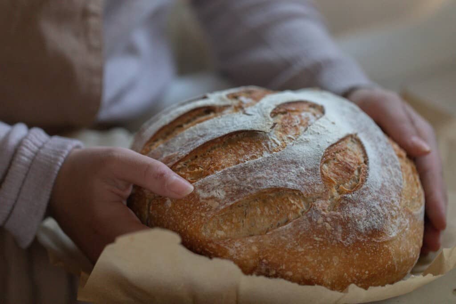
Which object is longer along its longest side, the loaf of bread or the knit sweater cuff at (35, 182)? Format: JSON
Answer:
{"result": "loaf of bread"}
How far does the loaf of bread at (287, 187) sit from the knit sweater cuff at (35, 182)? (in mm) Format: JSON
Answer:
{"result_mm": 203}
